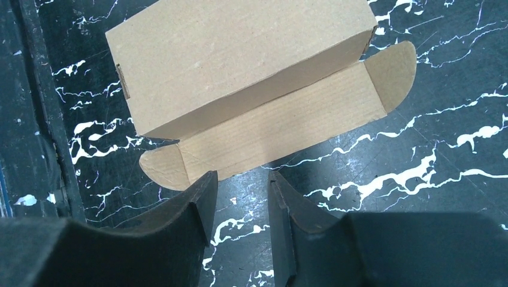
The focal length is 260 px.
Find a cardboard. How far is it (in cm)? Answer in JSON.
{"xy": [353, 98], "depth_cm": 21.0}
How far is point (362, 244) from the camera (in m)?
0.033
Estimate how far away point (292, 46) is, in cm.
16.9
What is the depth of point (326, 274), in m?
0.049
